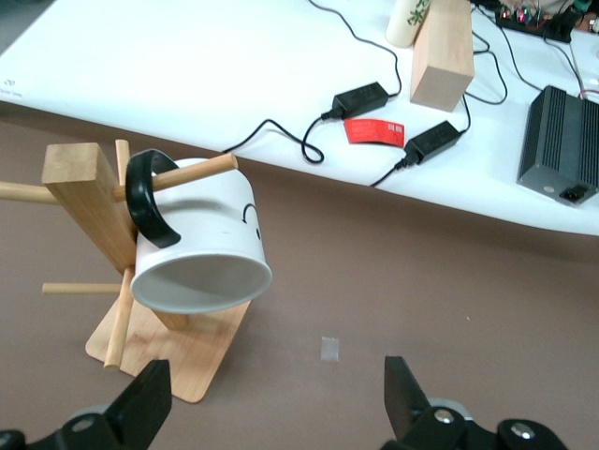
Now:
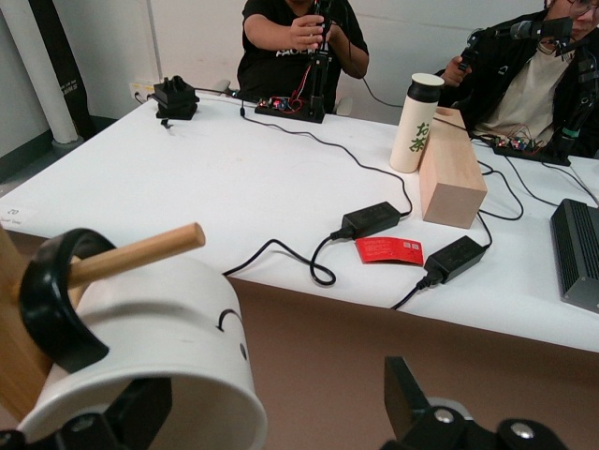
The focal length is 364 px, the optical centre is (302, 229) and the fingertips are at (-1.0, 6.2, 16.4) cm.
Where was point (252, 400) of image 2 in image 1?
[265, 268]
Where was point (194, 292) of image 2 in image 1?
[225, 191]
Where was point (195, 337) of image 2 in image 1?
[230, 228]
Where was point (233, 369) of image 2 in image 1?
[254, 250]
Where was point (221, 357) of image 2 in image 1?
[247, 242]
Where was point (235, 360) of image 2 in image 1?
[254, 243]
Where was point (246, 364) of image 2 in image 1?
[260, 243]
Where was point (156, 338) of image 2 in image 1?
[207, 229]
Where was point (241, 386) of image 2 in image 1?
[259, 260]
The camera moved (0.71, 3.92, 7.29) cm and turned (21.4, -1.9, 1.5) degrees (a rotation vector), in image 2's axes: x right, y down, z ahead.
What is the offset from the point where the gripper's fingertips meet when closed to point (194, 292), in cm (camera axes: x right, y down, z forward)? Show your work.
In image 1: (225, 191)
Lens distortion: small
Corrected for the turn = (225, 191) rotated by (-21.4, 1.9, -1.5) degrees = (236, 331)
Parallax in x = 236 - 194 = 42 px
Pixels from centre = 236 - 302 = -66 px
Depth = (focal length * move right - pixels from centre * move ahead) / parallax = (364 * 0.71 - (-66) * 7.29) / 42 = (258.44 - (-481.14)) / 42 = 739.58 / 42 = 17.6 cm
Right of the camera = (x - centre x) * depth / focal length = (194 - 302) * 17.6 / 364 = -5.2 cm
Down from the camera = (y - centre y) * depth / focal length = (292 - 229) * 17.6 / 364 = 3.0 cm
Offset = (right, down, depth) - fingertips = (-5.2, 3.0, 17.6) - (-1.0, 6.2, 16.4) = (-4.2, -3.2, 1.2) cm
Is that point where the fingertips would close? no
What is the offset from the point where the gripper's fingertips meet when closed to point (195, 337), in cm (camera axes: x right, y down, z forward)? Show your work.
In image 1: (230, 228)
Lens distortion: small
Corrected for the turn = (230, 228) rotated by (-21.4, 1.9, -1.5) degrees = (240, 372)
Parallax in x = 240 - 195 = 45 px
Pixels from centre = 240 - 302 = -62 px
Depth = (focal length * move right - pixels from centre * move ahead) / parallax = (364 * 0.71 - (-62) * 7.29) / 45 = (258.44 - (-451.98)) / 45 = 710.42 / 45 = 15.8 cm
Right of the camera = (x - centre x) * depth / focal length = (195 - 302) * 15.8 / 364 = -4.6 cm
Down from the camera = (y - centre y) * depth / focal length = (337 - 229) * 15.8 / 364 = 4.7 cm
Offset = (right, down, depth) - fingertips = (-4.6, 4.7, 15.8) - (-1.0, 6.2, 16.4) = (-3.6, -1.5, -0.6) cm
Is that point where the fingertips would close? maybe
